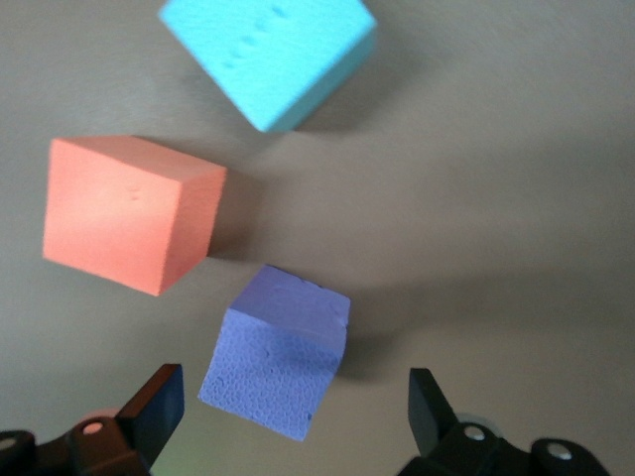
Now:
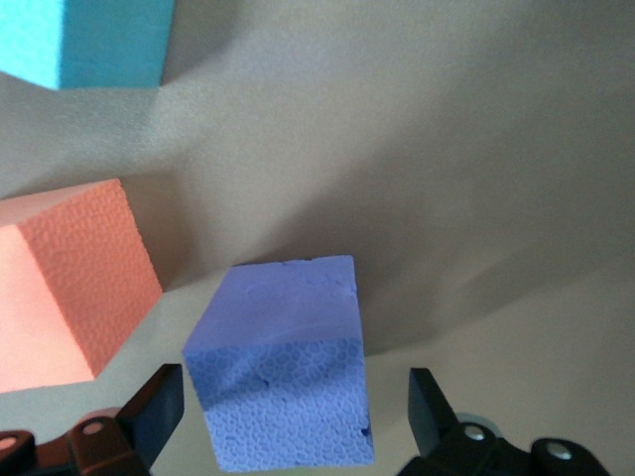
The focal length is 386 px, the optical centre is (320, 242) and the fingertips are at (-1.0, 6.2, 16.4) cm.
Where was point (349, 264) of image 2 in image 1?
[347, 304]
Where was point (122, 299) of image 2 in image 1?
[190, 251]
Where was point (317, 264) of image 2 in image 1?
[325, 293]
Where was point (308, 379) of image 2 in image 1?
[295, 364]
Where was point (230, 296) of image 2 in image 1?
[263, 285]
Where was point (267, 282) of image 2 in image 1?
[289, 288]
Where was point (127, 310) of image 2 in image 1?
[188, 259]
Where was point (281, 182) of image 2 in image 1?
[329, 229]
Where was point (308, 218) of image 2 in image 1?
[335, 261]
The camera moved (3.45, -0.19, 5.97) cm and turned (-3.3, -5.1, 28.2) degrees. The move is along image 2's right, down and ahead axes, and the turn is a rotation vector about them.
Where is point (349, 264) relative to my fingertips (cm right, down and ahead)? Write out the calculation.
Same point in image 1: (347, 304)
Lens distortion: small
Without the rotation = (347, 304) rotated by (3.3, 5.1, -28.2) degrees = (401, 254)
Shift in x = 401 - 349 = 52 px
Pixels from centre = 401 - 320 = 81 px
Depth = (focal length * move right - pixels from centre * move ahead) / shift = (386 * 3.45 - 81 * 5.97) / 52 = (1331.7 - 483.57) / 52 = 848.13 / 52 = 16.3 cm
Right of the camera = (x - centre x) * depth / focal length = (349 - 320) * 16.3 / 386 = 1.2 cm
Down from the camera = (y - centre y) * depth / focal length = (264 - 242) * 16.3 / 386 = 0.9 cm
From the fingertips = (right, down, depth) - fingertips = (1.2, 0.9, 16.3) - (-1.0, 6.2, 16.4) = (2.2, -5.3, -0.1) cm
If I closed now, would that point be between the fingertips? no
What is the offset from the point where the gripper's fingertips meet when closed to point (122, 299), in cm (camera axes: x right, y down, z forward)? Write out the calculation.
Same point in image 1: (190, 251)
Lens distortion: small
Without the rotation = (190, 251) rotated by (3.3, 5.1, -28.2) degrees = (240, 280)
Shift in x = 240 - 122 = 118 px
Pixels from centre = 240 - 320 = -80 px
Depth = (focal length * move right - pixels from centre * move ahead) / shift = (386 * 3.45 - (-80) * 5.97) / 118 = (1331.7 - (-477.6)) / 118 = 1809.3 / 118 = 15.3 cm
Right of the camera = (x - centre x) * depth / focal length = (122 - 320) * 15.3 / 386 = -7.8 cm
Down from the camera = (y - centre y) * depth / focal length = (299 - 242) * 15.3 / 386 = 2.3 cm
From the fingertips = (right, down, depth) - fingertips = (-7.8, 2.3, 15.3) - (-1.0, 6.2, 16.4) = (-6.8, -3.9, -1.1) cm
If I closed now, would that point be between the fingertips? no
